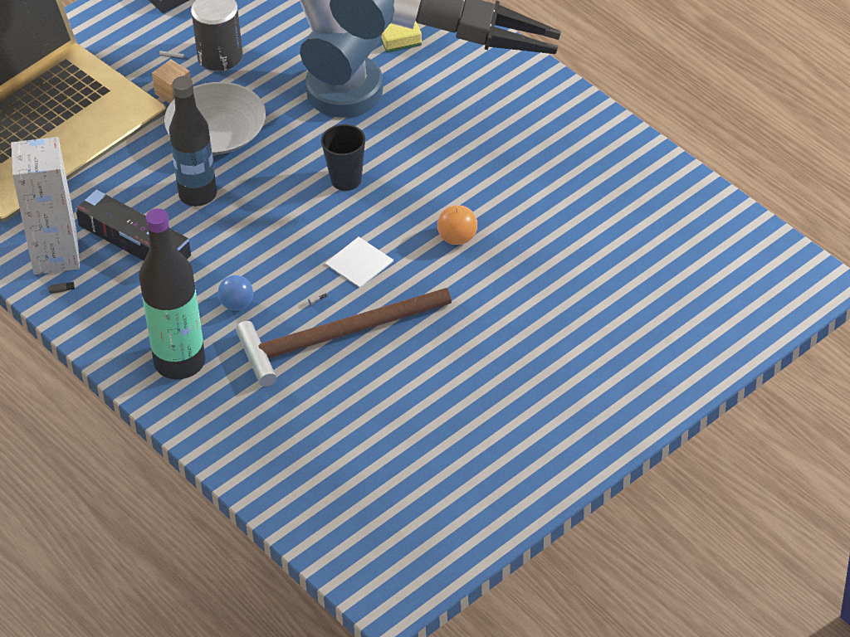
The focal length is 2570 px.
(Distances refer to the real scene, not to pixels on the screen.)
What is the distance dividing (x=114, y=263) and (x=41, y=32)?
1.596 feet

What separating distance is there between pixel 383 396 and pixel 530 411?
0.695 feet

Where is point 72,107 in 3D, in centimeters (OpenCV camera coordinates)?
(-56.2, -33.7, 409.7)

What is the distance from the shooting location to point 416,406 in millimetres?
3675

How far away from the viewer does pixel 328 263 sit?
3865 mm

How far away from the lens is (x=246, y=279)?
12.447 feet

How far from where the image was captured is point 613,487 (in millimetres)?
3573

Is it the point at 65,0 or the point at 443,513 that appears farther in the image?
the point at 65,0

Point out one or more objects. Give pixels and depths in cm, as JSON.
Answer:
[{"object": "box", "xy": [45, 205], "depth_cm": 376.8}]

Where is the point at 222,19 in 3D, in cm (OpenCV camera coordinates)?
(-32.1, -47.5, 408.1)

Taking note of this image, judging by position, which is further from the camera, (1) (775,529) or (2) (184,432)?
(1) (775,529)

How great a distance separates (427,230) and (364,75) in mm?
321

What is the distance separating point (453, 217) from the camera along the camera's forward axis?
12.626 feet

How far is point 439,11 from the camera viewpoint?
3.772m

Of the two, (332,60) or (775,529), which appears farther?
(775,529)

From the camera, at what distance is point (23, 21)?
13.512 ft

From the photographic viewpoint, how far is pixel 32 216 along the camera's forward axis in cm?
378.2

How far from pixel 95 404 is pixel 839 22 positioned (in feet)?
5.690
